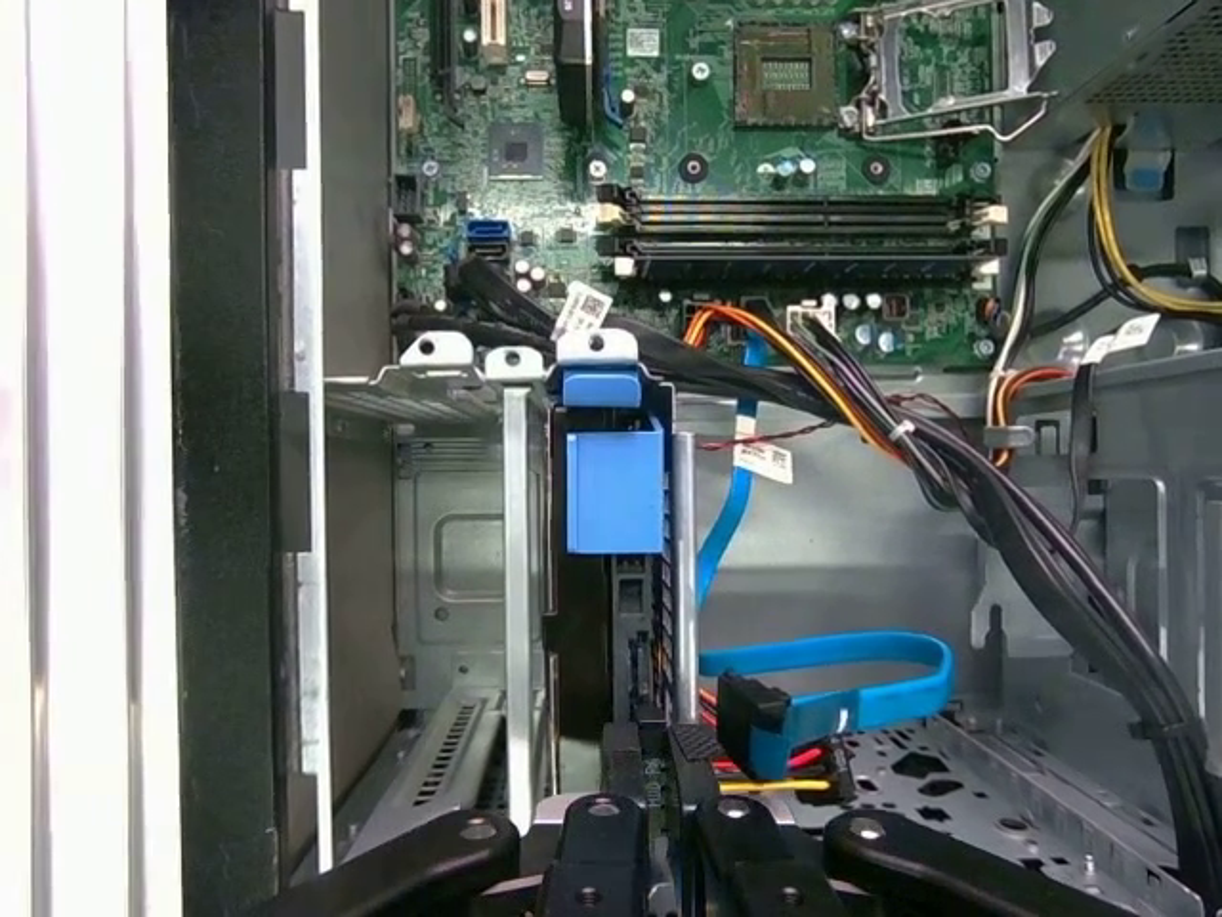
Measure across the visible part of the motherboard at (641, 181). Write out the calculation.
True size ≈ 24.4 cm
Edges: (392, 179), (993, 186)
Size in the image = √((993 − 392)² + (186 − 179)²) = 601 px
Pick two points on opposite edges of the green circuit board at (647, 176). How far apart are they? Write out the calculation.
True size ≈ 24.4 cm
Edges: (395, 170), (992, 186)
Size in the image = √((992 − 395)² + (186 − 170)²) = 597 px
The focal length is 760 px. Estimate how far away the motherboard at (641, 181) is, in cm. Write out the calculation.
Depth = focal length × true size / size in the image = 760 × 24.4 / 601 = 30.9 cm
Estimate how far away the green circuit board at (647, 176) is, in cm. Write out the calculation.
Depth = focal length × true size / size in the image = 760 × 24.4 / 597 = 31.1 cm
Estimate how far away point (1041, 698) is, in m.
0.291
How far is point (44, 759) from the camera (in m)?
0.318
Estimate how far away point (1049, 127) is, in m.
0.300
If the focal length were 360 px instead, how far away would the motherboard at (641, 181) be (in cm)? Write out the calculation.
Depth = focal length × true size / size in the image = 360 × 24.4 / 601 = 14.6 cm
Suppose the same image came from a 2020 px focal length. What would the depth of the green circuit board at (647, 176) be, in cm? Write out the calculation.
Depth = focal length × true size / size in the image = 2020 × 24.4 / 597 = 82.6 cm
